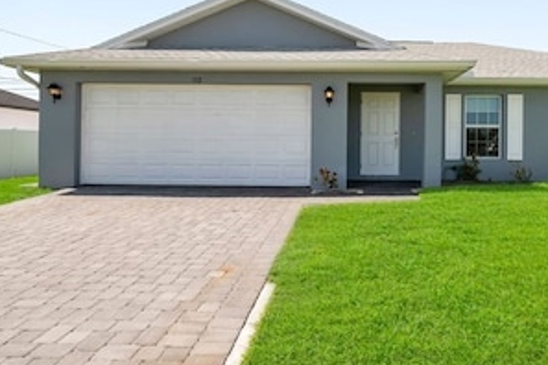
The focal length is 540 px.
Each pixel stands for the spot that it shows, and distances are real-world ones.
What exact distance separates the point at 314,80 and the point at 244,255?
6329 millimetres

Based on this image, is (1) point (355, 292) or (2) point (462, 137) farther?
(2) point (462, 137)

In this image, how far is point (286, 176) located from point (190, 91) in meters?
2.94

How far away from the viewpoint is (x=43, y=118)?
12.9 m

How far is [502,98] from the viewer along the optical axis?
13.4m

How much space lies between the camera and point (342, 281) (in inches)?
203

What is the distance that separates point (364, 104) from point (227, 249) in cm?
806

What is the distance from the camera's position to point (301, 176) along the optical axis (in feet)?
40.5

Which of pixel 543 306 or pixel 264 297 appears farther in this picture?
pixel 264 297

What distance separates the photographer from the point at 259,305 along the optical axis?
4863mm

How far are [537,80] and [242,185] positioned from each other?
785cm

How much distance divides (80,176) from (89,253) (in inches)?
253

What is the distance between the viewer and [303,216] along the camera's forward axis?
28.8 feet

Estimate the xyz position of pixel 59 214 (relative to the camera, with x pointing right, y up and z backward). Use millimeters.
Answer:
(-3566, -505, -9881)

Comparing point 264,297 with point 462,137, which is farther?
point 462,137

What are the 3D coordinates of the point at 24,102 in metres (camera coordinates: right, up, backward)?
(-12.89, 4.38, -30.37)

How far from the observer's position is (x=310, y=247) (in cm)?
657

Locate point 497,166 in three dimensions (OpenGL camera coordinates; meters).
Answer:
(5.88, 0.42, -13.51)

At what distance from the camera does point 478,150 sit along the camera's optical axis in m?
13.6

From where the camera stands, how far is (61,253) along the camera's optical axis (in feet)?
23.4

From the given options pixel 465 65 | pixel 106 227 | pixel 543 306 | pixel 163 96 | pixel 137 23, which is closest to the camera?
pixel 543 306

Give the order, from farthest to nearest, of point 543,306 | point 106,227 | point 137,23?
1. point 137,23
2. point 106,227
3. point 543,306

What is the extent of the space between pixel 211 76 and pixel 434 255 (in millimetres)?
7987
